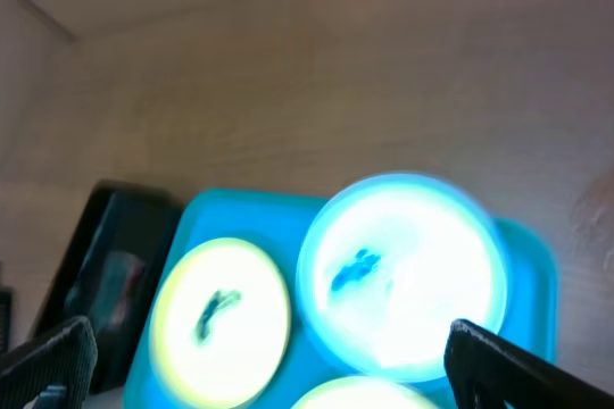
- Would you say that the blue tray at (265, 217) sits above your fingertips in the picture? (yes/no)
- yes
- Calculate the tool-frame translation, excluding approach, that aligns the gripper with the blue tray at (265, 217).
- left: 0.6 centimetres; down: 13.6 centimetres
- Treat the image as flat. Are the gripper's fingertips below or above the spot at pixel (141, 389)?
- above
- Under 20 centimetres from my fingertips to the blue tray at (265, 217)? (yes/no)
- no
